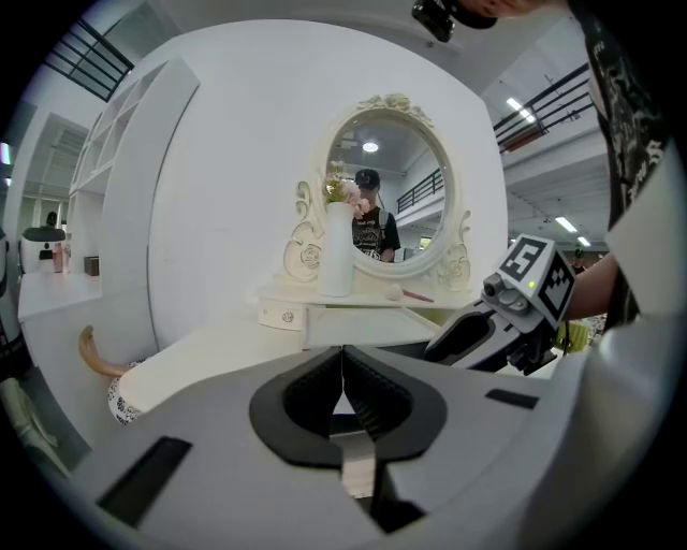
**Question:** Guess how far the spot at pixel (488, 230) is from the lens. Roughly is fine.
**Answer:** 0.53 metres

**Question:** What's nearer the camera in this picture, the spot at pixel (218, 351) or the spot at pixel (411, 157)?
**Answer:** the spot at pixel (218, 351)

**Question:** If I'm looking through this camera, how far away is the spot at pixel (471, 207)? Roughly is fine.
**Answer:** 0.51 metres

